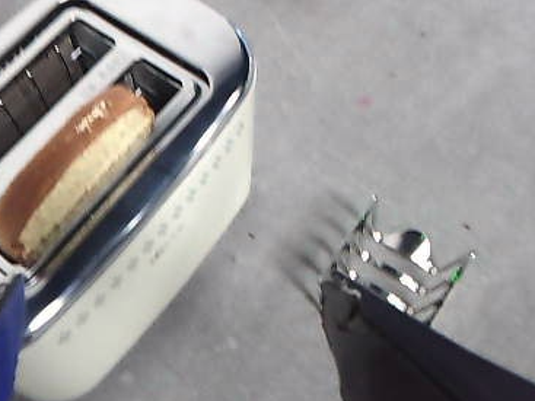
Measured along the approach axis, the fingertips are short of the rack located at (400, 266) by 0.329 meters.
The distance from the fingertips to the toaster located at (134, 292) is 0.279 meters.
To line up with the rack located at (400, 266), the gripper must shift right.
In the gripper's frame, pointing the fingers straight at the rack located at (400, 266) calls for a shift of 0.170 meters to the right and 0.178 meters down.
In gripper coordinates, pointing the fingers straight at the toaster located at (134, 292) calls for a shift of 0.025 meters to the left and 0.145 meters down.
